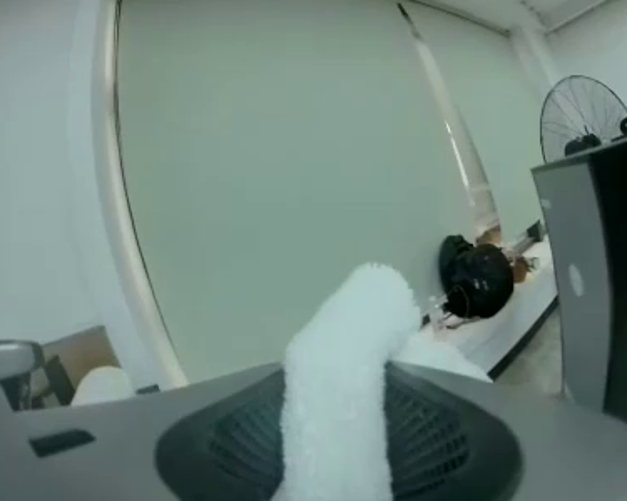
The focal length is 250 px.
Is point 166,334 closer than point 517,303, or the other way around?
point 166,334

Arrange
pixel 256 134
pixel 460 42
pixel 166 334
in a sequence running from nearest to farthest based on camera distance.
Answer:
pixel 166 334
pixel 256 134
pixel 460 42

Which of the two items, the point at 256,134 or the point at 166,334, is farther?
the point at 256,134

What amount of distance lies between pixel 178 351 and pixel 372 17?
1983mm

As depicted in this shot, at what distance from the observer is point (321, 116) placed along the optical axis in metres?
1.039

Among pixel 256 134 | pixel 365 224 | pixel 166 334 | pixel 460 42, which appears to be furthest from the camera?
pixel 460 42

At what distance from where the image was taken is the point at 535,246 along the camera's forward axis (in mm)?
1531

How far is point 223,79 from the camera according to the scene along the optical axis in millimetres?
904

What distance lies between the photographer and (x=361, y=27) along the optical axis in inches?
44.67

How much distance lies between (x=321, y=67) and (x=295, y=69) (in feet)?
0.462

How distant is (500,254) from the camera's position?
110.6 cm

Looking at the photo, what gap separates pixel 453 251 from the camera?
1218 millimetres

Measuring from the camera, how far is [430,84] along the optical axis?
127.0 cm

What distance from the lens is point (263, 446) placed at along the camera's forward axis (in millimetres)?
88

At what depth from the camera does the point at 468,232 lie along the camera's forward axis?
1.330 meters

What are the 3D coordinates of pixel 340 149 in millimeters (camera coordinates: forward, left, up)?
(1063, -114, 451)

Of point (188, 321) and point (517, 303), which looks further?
point (517, 303)

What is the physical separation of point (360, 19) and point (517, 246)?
190.9cm

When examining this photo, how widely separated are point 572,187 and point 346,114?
0.978 m

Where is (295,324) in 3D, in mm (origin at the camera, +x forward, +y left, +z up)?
(962, 73, -288)

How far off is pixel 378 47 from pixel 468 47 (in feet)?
3.285

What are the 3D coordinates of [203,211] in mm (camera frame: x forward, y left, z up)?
(867, 396, 137)

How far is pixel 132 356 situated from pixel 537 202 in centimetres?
260.2
